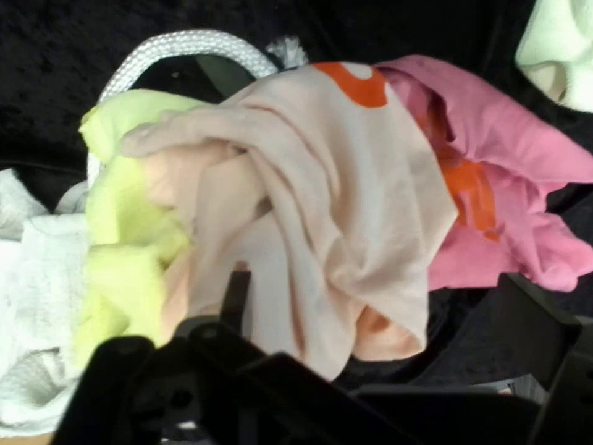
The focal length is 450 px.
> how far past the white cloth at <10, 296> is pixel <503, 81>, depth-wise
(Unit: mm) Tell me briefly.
It's 56 mm farther away.
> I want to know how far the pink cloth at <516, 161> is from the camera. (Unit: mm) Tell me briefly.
346 mm from the camera.
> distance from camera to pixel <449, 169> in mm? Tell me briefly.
325 mm, roughly.
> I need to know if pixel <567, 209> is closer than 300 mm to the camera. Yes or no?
No
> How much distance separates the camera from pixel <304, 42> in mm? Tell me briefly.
342 mm, roughly.
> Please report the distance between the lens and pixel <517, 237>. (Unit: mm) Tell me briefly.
The depth is 332 mm.
